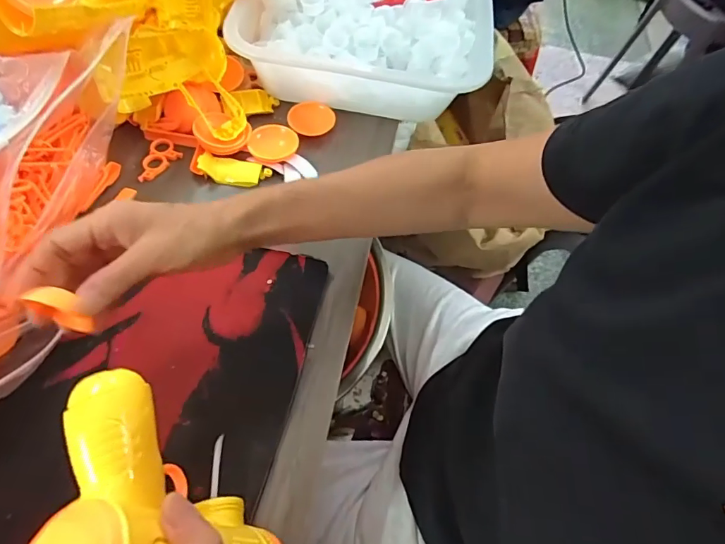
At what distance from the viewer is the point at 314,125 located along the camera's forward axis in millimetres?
513

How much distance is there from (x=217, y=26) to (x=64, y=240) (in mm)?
339

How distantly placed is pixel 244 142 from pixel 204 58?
10.3 centimetres

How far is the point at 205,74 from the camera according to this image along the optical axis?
0.466 meters

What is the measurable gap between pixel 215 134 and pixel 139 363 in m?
0.248

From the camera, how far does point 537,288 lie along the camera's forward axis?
1.303 m

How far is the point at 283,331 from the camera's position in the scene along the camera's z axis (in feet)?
1.433

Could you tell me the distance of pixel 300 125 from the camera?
50.7 cm

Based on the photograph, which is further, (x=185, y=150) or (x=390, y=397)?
(x=390, y=397)

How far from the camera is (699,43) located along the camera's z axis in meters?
1.219

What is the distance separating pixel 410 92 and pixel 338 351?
0.912 ft

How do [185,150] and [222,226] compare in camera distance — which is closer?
[222,226]

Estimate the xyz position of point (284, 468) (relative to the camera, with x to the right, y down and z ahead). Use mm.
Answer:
(-60, 145, 346)

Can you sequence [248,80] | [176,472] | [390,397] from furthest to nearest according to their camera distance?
[390,397] > [248,80] > [176,472]

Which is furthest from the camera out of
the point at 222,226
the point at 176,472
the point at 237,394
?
the point at 237,394

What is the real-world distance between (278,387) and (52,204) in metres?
0.261

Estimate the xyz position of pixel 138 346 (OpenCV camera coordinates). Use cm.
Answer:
(-18.9, 6.2, 37.3)

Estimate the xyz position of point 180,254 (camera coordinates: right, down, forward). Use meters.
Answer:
(-0.122, -0.012, 0.291)

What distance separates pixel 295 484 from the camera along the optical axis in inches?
13.67

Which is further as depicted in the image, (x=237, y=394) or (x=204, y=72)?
(x=204, y=72)

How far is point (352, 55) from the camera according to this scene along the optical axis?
0.513m

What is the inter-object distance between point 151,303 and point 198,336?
0.054 metres

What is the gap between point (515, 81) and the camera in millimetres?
771
